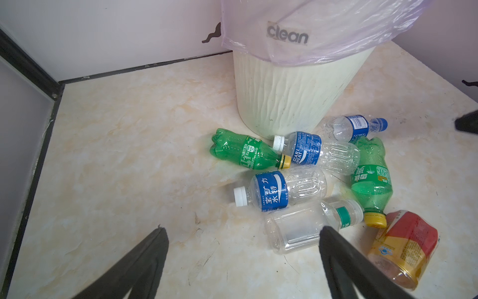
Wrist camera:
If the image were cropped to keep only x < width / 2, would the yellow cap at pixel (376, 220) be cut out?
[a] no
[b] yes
[b] yes
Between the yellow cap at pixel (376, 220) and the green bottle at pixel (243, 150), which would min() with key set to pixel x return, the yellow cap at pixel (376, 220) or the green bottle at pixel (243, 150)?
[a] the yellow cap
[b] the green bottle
[b] the green bottle
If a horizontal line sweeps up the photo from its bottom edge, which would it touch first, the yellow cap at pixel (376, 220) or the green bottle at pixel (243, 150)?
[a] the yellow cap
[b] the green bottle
[a] the yellow cap
